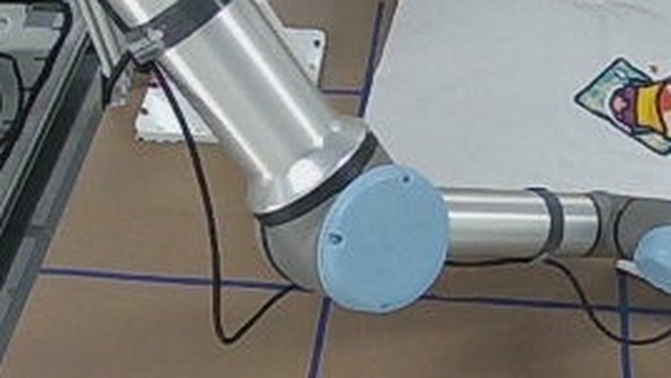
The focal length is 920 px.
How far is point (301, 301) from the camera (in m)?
1.24
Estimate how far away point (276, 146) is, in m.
0.69
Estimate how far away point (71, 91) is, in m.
2.67
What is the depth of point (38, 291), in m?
1.24
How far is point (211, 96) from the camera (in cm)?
66.6
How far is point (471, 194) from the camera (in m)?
0.96
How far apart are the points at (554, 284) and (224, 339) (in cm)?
44.5
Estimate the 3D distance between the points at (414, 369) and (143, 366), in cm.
34.6
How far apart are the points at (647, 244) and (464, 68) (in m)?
0.67
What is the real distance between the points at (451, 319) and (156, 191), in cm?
49.2
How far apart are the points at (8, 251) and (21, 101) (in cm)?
41.7
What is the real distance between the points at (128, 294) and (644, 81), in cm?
86.3
